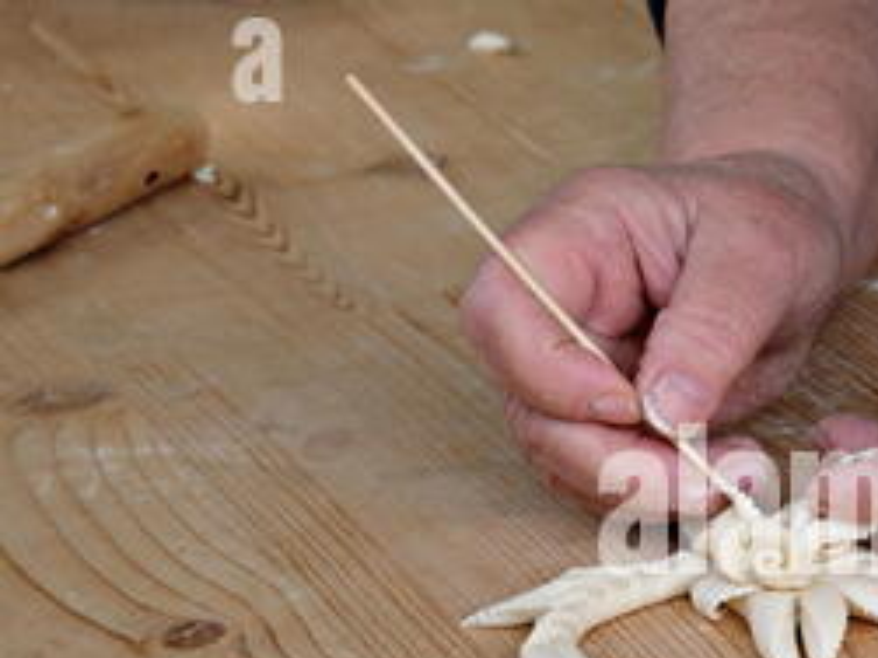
Please report the distance between the lens and the raw dough at x=743, y=579. [cm]
=> 91.6 cm
what is distance of point x=596, y=390 to the camera
[cm]
=> 92.6 cm
what depth is the wooden skewer at x=543, y=292 at
[cm]
=> 92.2 cm
What's the as-the-crow-flies distance from the wooden skewer at x=543, y=292 to the raw dough at x=743, y=579, in cm?
=> 9.7 cm
Say whether point x=365, y=607 is located less than 200 cm from the camera that shot this.
=> yes
